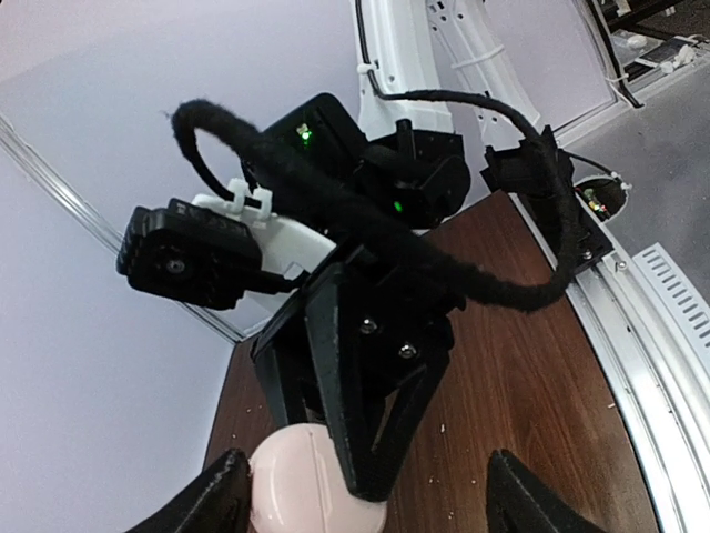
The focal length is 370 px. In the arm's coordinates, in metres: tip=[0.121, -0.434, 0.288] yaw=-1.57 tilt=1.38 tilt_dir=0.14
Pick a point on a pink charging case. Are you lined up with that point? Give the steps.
Pink charging case: pixel (300, 493)
Where the gripper would land if it went straight down: below the image
Offset right in the image ≈ -0.021 m
Offset up in the image ≈ -0.005 m, after correcting for the viewing angle (in raw pixels, the point is above the landing spot)
Image right, in the arm's axes = (cos(yaw), sin(yaw)) = (cos(-1.57), sin(-1.57)) = (0.001, -1.000)
Image up, in the arm's axes = (-sin(yaw), cos(yaw)) = (1.000, 0.001)
Move = offset right · image right + offset up · image up = -0.021 · (0.001, -1.000) + (-0.005) · (1.000, 0.001) = (-0.005, 0.021) m
New position = tip + move = (0.121, -0.434) + (-0.005, 0.021) = (0.116, -0.413) m
Distance to move = √((-0.005)² + 0.021²) = 0.022 m
Lined up (within 0.02 m)? 0.022 ≥ 0.02, so no
